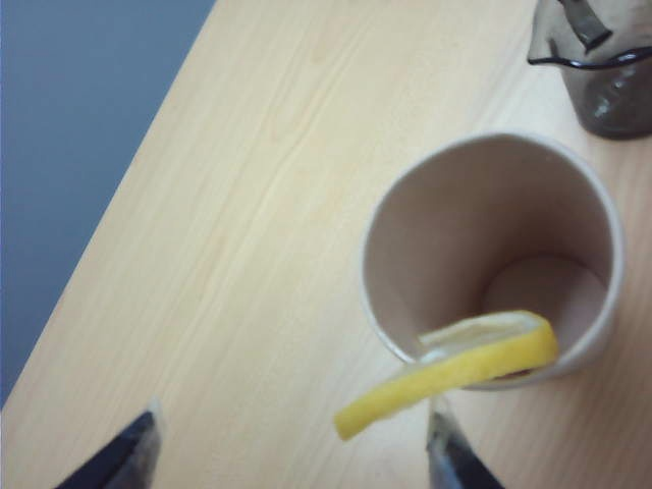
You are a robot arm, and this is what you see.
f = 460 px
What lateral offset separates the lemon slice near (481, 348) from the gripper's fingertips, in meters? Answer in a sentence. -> Seen from the wrist camera, the lemon slice near (481, 348) is offset from the fingertips by 0.041 m right.
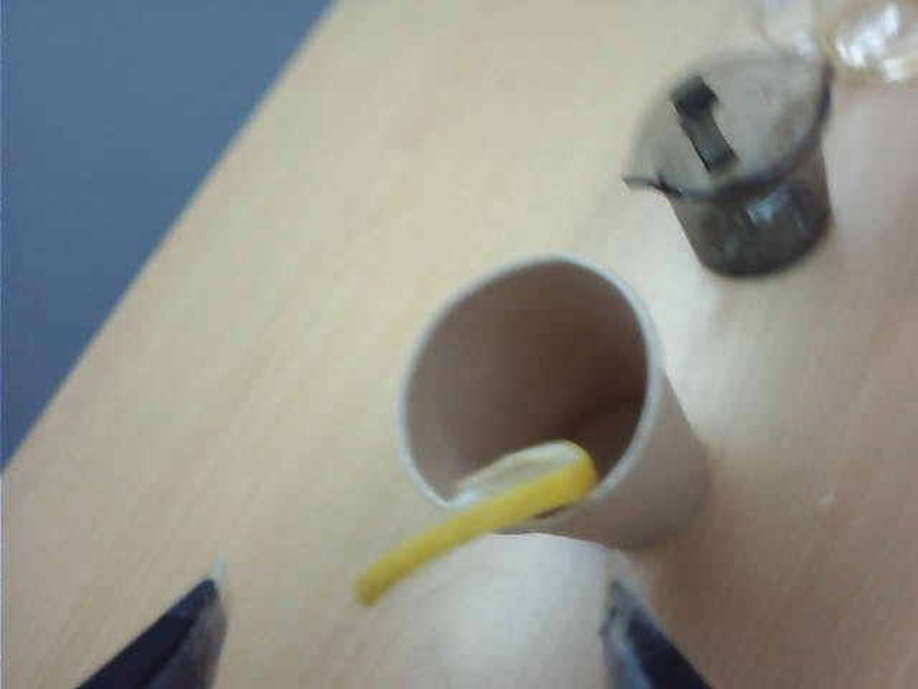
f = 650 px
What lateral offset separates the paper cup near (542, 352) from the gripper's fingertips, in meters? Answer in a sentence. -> Seen from the wrist camera, the paper cup near (542, 352) is offset from the fingertips by 0.031 m right.
